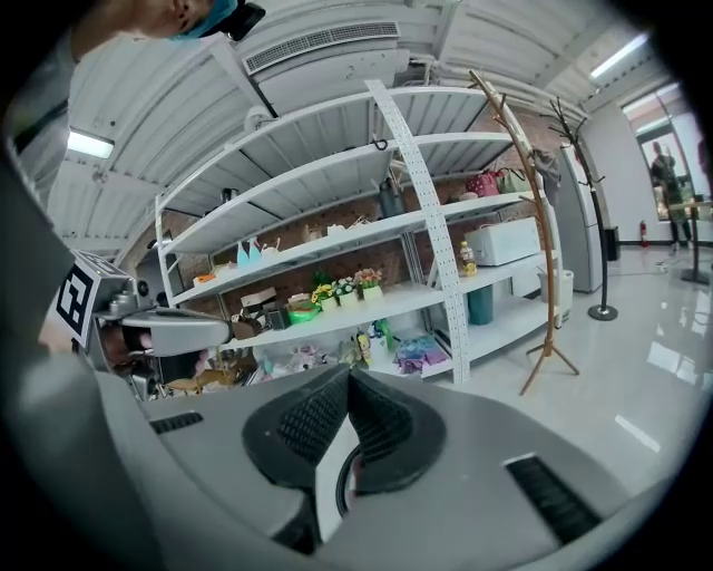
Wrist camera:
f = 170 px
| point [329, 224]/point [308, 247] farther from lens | Point [329, 224] |
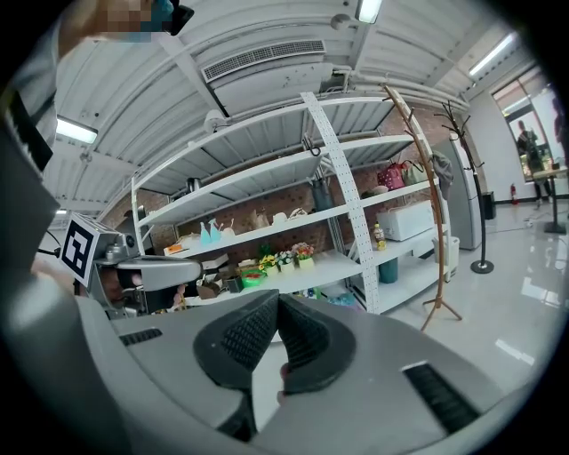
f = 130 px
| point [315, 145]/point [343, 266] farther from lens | Point [315, 145] |
